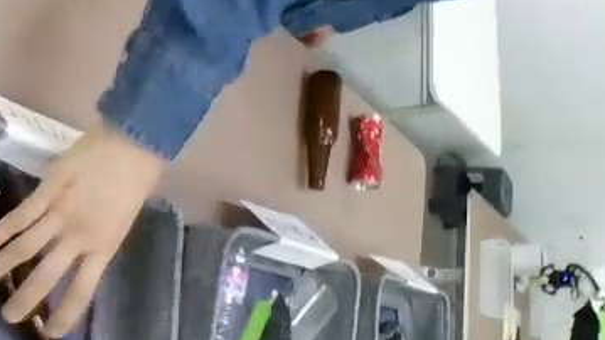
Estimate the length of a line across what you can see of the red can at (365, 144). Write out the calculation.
Real size ≈ 13.2 cm
Endpoints: (364, 189), (367, 115)
Apparent size = √((367 - 364)² + (189 - 115)²) = 74 px
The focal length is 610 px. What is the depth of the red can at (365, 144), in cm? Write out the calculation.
Distance from the camera = focal length × real size / apparent size = 610 × 13.2 / 74 = 108.8 cm
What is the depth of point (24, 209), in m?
0.400
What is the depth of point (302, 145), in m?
0.945
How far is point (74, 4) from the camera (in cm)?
57.5
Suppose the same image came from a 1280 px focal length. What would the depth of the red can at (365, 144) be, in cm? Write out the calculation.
Distance from the camera = focal length × real size / apparent size = 1280 × 13.2 / 74 = 228.3 cm
